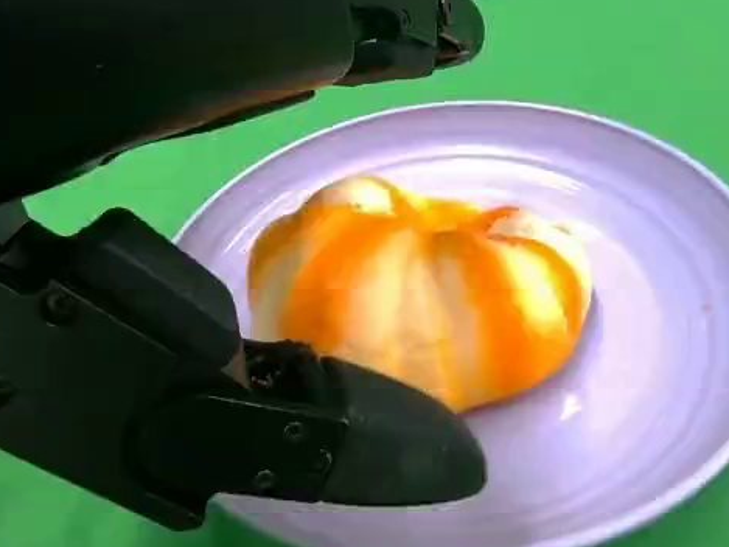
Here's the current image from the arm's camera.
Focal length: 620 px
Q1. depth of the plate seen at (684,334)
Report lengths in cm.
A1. approx. 18.9 cm

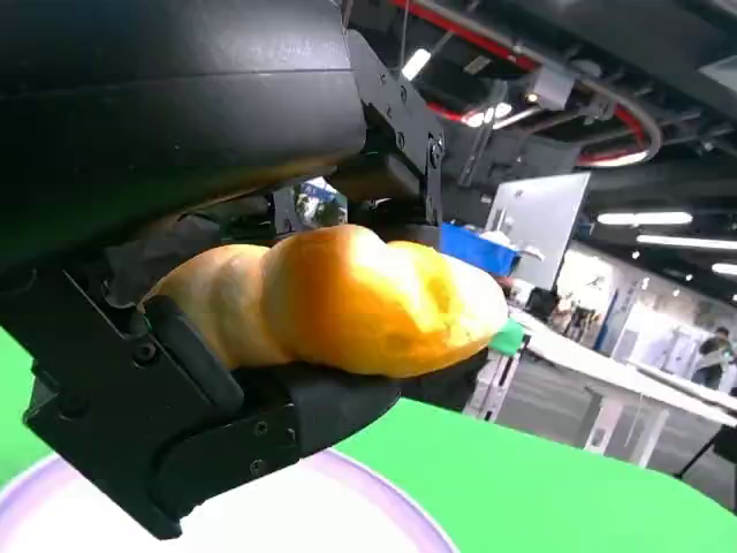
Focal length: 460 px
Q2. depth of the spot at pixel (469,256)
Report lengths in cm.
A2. approx. 110.1 cm

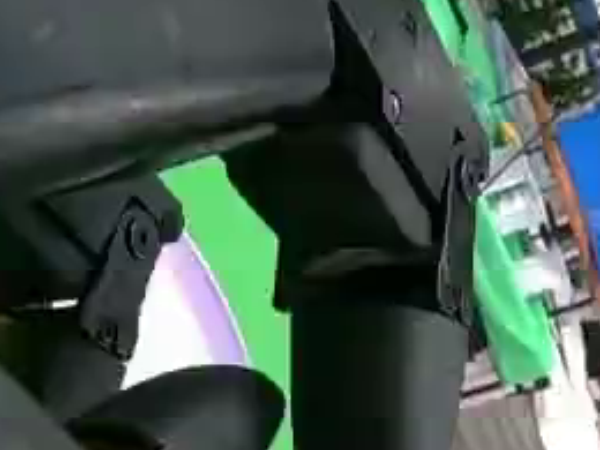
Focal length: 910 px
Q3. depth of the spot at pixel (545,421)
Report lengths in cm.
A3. approx. 138.8 cm

